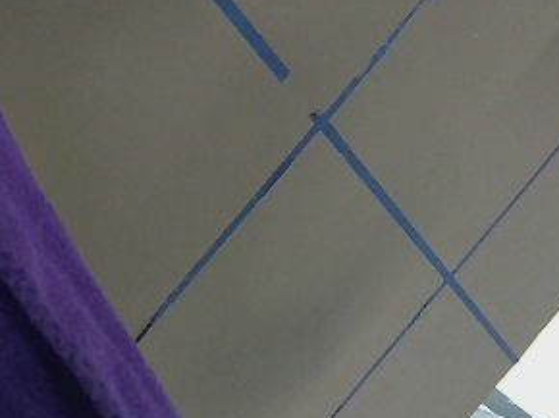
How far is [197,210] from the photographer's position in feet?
2.19

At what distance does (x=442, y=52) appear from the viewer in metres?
0.78

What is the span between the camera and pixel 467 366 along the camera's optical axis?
4.238ft

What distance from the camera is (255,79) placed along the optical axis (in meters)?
0.63

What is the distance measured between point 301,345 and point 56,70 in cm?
48.8

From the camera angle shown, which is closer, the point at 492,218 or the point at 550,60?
the point at 550,60

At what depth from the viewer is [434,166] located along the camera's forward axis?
88.9 centimetres

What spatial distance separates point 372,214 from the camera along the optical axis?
2.819ft

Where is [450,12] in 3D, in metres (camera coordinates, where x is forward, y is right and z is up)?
(0.755, 0.140, 0.163)

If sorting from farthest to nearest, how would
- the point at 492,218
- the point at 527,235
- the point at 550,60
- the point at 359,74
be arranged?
the point at 527,235, the point at 492,218, the point at 550,60, the point at 359,74

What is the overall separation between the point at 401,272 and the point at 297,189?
267 millimetres

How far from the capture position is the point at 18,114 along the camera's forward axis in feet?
1.63

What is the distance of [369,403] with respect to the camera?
1.12 metres

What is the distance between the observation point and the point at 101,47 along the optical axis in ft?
1.68

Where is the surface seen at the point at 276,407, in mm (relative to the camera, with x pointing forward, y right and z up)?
(951, -5, -202)

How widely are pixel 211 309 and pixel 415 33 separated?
0.28 meters

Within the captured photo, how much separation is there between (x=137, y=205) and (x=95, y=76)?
4.85 inches

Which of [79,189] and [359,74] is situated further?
[359,74]

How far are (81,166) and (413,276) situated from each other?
52.6 centimetres

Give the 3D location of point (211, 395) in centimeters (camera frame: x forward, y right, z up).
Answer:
(84.5, -6.4, -17.1)

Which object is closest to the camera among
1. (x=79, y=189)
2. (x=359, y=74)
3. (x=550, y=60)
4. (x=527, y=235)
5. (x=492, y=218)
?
(x=79, y=189)

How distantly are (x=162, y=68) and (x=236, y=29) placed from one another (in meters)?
0.06
